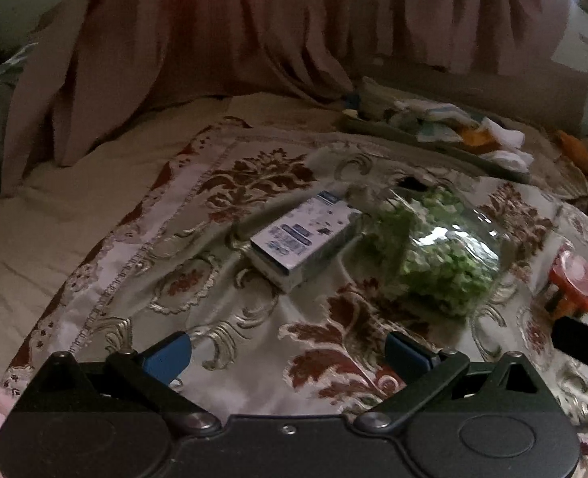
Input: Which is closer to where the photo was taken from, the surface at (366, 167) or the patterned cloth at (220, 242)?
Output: patterned cloth at (220, 242)
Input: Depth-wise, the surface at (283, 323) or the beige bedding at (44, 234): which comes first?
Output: surface at (283, 323)
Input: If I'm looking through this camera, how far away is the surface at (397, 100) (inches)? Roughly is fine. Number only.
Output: 17
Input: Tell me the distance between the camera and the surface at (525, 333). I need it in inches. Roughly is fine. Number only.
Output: 9
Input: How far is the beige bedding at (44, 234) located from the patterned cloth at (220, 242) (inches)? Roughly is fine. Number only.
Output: 10
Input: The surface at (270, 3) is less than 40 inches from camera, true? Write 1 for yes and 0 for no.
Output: 1
